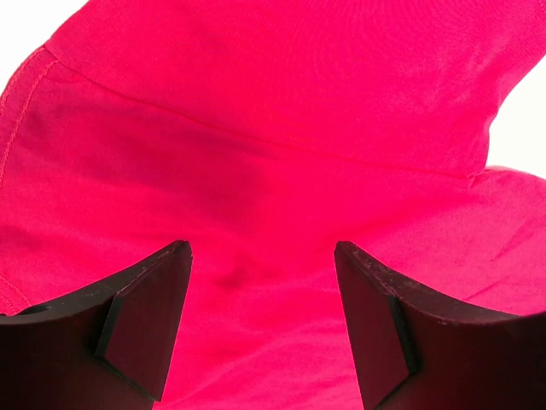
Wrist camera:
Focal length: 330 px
Q1. whether pixel 85,18 is farther from the viewer than pixel 209,193
Answer yes or no.
A1. No.

Q2. how far is pixel 494,60 from pixel 380,375 in real life
Report lengths in centimeters. Reply in plain English.
A2. About 15.5cm.

Q3. Depth estimate for pixel 512,196, please. Report lengths in centimeters. Reply in plain English.
A3. 20.3cm or so.

Q4. Is the separation between pixel 10,154 and the camera under 34cm? Answer yes or no.
A4. Yes.

Q5. Pixel 494,60 — depth (centimeters)? Reply in plain English.
A5. Depth: 15.7cm.

